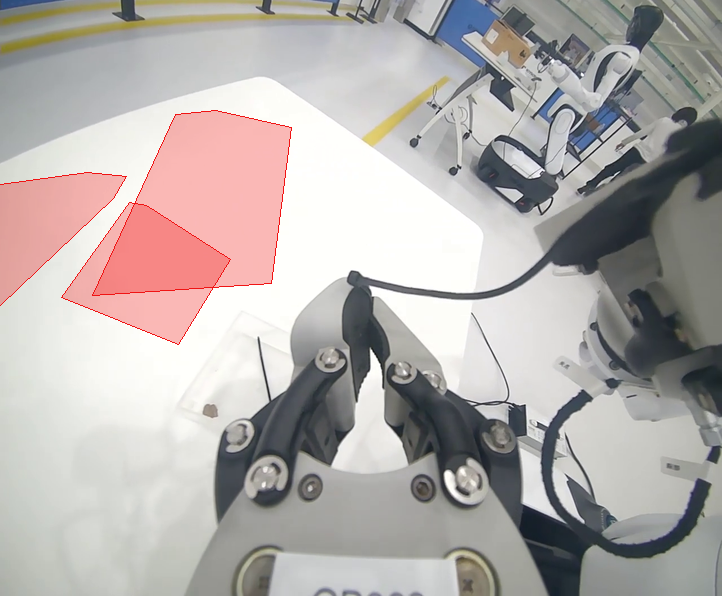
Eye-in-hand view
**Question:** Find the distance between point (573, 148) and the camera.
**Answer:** Around 350.0 centimeters.

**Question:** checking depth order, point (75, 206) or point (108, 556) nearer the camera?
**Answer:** Point (108, 556).

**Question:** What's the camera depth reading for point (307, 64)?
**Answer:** Around 224.9 centimeters.

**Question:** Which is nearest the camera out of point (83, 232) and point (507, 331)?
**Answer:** Point (83, 232).

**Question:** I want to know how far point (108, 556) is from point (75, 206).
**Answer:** Around 31.9 centimeters.

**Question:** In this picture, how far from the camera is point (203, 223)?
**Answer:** Around 32.2 centimeters.

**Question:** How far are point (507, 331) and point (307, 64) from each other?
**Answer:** Around 269.6 centimeters.

